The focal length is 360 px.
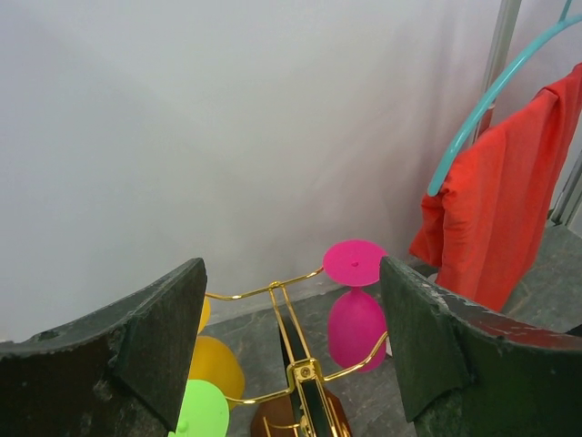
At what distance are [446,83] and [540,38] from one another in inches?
6.48

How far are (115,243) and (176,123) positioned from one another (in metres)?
0.22

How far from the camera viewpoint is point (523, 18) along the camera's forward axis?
51.3cm

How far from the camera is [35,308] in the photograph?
57.7cm

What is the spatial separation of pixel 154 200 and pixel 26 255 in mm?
207

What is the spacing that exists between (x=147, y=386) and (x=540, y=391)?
0.09 metres

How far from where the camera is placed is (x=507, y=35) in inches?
16.04

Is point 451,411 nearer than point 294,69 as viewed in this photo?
Yes

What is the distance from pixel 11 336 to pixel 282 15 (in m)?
0.67

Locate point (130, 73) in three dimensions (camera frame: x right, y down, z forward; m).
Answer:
(-0.194, -0.169, 0.411)

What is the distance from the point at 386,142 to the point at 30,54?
468 mm

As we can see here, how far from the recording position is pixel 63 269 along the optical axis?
0.54 metres

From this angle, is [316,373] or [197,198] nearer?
[316,373]

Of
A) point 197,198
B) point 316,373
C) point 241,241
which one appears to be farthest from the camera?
point 241,241

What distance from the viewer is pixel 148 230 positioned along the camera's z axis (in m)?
0.54

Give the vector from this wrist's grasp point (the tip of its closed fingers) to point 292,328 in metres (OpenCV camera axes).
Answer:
(-0.002, 0.083, 0.178)

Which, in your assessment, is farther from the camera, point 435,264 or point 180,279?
point 435,264

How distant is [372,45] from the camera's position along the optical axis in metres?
0.46

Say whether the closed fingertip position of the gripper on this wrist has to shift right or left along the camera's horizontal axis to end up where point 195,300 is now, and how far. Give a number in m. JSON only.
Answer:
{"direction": "left", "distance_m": 0.035}

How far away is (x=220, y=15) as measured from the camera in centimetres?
40.0

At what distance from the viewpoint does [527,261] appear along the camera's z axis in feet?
1.93

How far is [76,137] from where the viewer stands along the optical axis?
437mm

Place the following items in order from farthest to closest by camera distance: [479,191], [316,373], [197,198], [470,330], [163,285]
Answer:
[197,198] → [479,191] → [316,373] → [163,285] → [470,330]

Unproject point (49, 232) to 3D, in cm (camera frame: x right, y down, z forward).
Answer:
(-35.4, 2.1, 50.3)

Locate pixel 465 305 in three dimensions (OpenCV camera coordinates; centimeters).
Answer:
(4.4, 2.3, 9.2)

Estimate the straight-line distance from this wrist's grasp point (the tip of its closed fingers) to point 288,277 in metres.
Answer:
0.53

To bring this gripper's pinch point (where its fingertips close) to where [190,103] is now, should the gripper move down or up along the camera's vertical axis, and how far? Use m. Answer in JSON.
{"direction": "up", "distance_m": 0.164}
